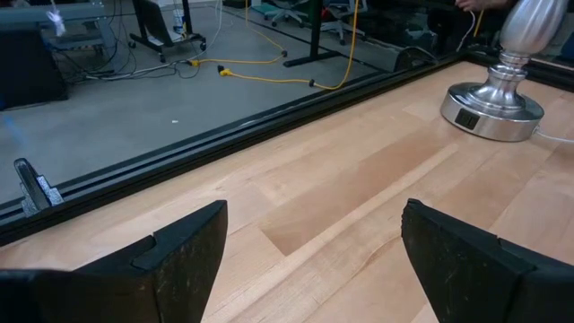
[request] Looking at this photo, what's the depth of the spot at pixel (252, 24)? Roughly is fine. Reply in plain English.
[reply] From the look of it, the spot at pixel (252, 24) is 3.8 m from the camera.
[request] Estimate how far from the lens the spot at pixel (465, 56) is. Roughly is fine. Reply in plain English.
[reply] The camera depth at the spot at pixel (465, 56) is 0.7 m.
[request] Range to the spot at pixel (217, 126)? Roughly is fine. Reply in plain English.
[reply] In camera coordinates, the spot at pixel (217, 126) has a depth of 1.9 m.
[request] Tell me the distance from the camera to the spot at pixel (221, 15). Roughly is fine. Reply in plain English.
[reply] The distance from the camera to the spot at pixel (221, 15) is 3.9 m.
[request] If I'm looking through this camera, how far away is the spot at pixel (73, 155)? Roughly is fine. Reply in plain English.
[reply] The picture puts the spot at pixel (73, 155) at a depth of 1.6 m.
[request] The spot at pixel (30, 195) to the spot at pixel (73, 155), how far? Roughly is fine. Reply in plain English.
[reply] The spot at pixel (30, 195) and the spot at pixel (73, 155) are 1.6 m apart.
